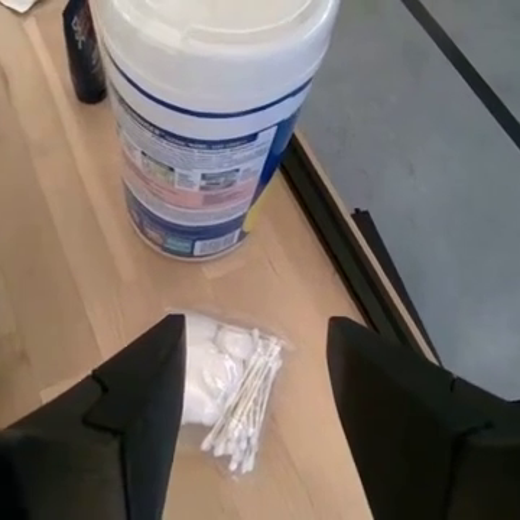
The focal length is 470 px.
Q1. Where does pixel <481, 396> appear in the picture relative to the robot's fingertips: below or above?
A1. below

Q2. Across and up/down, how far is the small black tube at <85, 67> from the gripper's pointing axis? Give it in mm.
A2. left 117 and up 68

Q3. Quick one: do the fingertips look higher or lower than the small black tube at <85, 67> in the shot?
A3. lower

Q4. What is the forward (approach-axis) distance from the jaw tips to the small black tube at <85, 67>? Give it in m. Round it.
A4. 0.31

